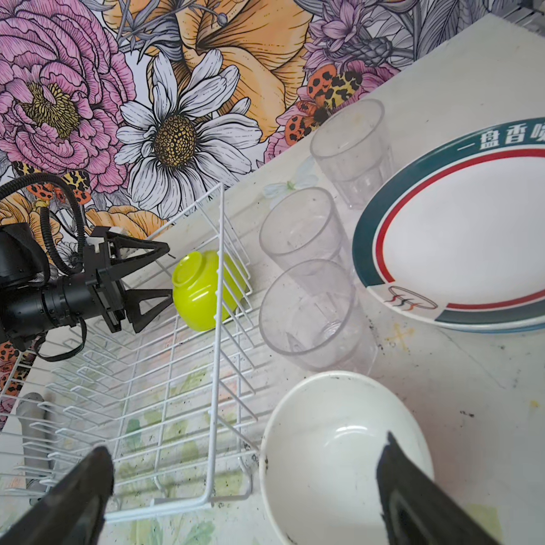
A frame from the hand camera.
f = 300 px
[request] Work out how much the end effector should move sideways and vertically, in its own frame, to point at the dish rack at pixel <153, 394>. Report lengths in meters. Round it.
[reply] 0.13 m to the left and 0.24 m down.
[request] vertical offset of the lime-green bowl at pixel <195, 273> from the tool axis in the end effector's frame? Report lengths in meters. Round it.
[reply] 0.07 m down.
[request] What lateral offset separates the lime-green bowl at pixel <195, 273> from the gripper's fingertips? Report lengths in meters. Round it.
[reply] 0.05 m to the left.
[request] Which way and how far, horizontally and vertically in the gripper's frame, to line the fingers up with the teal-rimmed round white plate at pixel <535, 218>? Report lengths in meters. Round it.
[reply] 0.23 m to the right and 0.03 m up.
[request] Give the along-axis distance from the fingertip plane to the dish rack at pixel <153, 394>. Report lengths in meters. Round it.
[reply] Around 0.27 m.
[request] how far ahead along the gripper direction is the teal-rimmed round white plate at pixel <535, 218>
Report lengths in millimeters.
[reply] Around 169 mm.
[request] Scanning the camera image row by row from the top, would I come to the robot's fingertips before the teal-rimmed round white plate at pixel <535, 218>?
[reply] No.
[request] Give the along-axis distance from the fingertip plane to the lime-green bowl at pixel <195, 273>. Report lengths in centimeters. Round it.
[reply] Around 28 cm.
